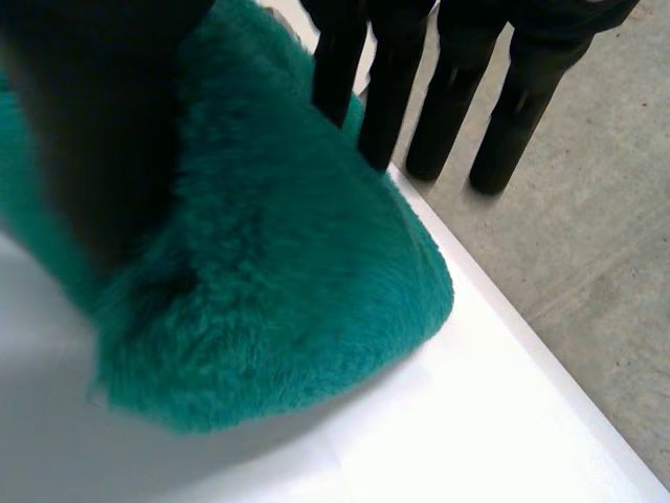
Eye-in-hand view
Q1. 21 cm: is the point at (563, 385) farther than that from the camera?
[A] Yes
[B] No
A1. [A]

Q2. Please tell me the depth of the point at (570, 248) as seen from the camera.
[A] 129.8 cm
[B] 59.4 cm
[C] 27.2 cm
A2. [B]

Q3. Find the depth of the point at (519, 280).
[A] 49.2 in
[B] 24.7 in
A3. [B]

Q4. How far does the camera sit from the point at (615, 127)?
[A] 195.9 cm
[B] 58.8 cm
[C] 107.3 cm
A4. [B]

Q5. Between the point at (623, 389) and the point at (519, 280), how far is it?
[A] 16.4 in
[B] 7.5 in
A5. [B]

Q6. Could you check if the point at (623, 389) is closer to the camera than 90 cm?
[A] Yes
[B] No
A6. [A]

